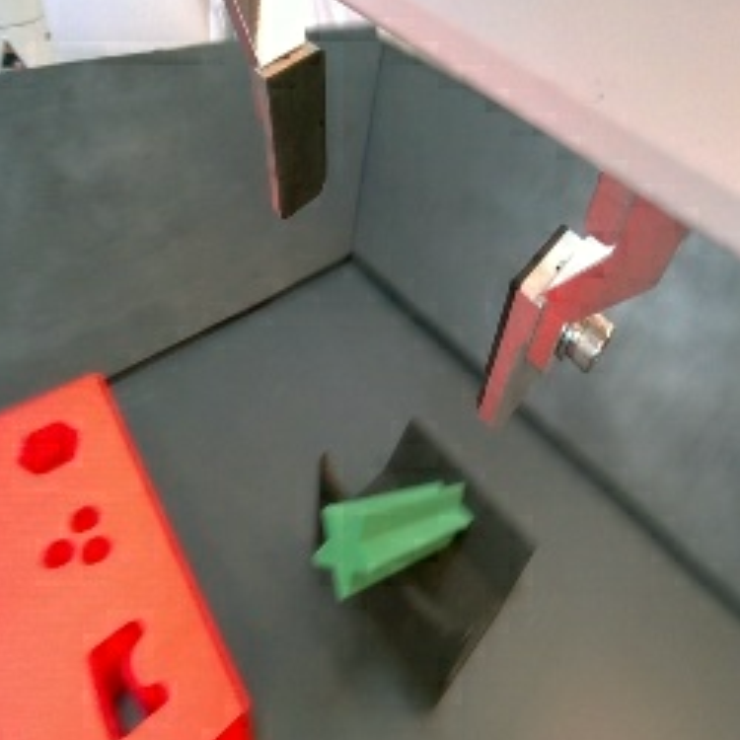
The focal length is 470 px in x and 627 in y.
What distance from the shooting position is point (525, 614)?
0.338 meters

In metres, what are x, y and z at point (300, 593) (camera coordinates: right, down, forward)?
(-0.049, 0.118, 0.324)

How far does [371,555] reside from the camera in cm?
22.6

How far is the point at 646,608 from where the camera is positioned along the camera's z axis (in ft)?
1.164

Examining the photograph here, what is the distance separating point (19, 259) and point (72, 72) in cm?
13.5

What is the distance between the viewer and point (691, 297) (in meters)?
0.412

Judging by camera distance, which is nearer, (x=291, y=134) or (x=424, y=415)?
(x=291, y=134)

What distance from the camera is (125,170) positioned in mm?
422

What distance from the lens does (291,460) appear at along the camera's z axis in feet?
1.280

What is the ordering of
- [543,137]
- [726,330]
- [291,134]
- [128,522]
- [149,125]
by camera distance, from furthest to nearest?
[543,137]
[149,125]
[726,330]
[128,522]
[291,134]

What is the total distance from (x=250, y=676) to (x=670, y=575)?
13.01 inches

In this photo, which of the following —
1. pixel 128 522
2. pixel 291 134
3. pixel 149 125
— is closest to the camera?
pixel 291 134

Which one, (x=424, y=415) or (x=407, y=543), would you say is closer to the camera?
(x=407, y=543)

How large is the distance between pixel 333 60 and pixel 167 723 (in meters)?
0.535

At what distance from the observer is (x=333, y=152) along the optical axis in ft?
1.826

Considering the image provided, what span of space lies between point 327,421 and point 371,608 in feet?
0.472

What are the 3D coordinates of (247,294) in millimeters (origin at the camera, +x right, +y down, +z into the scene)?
(-129, -60, 486)

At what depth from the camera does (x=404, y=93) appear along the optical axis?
57.5 centimetres

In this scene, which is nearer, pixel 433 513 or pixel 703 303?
pixel 433 513

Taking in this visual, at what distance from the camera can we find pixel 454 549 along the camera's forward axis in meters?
0.353

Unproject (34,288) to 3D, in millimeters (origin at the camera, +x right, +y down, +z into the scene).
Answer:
(-280, -51, 376)

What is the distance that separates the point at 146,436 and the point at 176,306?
0.348ft

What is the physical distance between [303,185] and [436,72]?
0.460m
